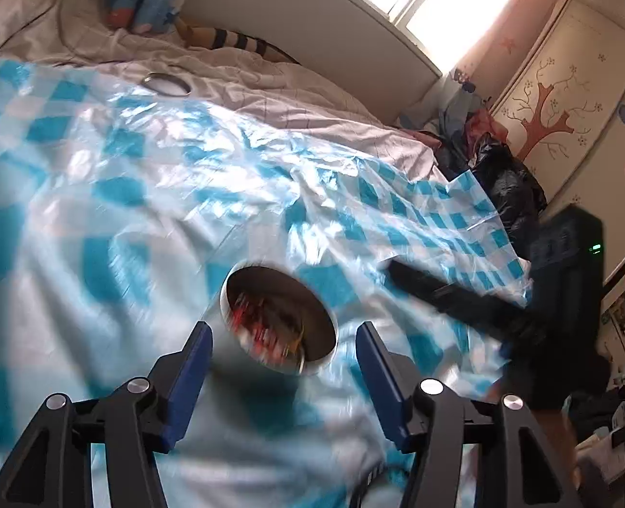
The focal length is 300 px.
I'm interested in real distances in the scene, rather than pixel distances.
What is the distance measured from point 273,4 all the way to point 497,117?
148.3 centimetres

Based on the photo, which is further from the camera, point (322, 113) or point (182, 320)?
point (322, 113)

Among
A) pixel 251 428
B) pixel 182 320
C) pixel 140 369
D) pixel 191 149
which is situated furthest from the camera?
pixel 191 149

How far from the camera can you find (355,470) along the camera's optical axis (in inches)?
7.40

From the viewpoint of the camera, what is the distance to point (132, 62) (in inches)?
17.08

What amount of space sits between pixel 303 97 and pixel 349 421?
0.825m

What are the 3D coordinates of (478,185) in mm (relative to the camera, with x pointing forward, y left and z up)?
(844, -543, 218)

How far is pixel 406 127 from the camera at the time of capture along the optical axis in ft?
4.172

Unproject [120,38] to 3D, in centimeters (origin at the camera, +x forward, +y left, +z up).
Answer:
(41.5, 39.8, 47.2)

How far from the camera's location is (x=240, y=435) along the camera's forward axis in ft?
0.532

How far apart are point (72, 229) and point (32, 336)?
0.096 meters

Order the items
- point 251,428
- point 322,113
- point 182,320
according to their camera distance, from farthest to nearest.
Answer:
point 322,113
point 182,320
point 251,428

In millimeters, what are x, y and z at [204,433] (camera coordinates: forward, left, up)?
(153, 64, -113)

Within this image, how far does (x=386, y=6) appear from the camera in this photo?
3.175 ft

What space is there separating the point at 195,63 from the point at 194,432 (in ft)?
2.313

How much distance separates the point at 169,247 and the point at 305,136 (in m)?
0.467

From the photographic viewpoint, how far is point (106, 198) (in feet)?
0.720

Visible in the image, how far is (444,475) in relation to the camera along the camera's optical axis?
4.6 centimetres

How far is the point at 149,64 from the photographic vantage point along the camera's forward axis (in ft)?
1.523

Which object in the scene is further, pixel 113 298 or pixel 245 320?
pixel 245 320

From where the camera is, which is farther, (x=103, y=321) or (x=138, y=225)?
(x=138, y=225)

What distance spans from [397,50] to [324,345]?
1.247m

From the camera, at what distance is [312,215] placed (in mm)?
419
